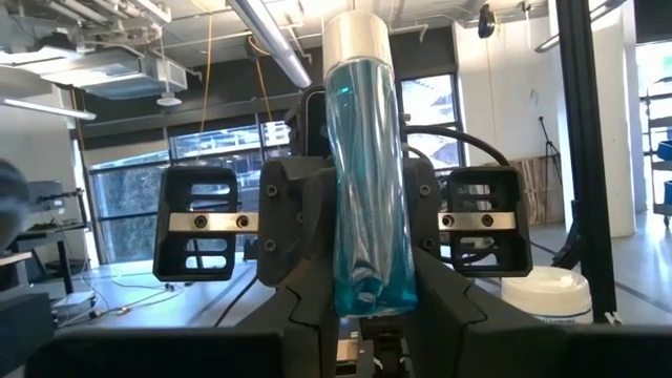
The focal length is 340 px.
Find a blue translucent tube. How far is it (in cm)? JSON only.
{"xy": [374, 276], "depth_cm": 7.7}
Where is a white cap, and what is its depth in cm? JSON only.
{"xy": [355, 38], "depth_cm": 9.9}
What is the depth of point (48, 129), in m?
4.762
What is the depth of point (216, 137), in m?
5.095
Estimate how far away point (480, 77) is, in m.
4.715
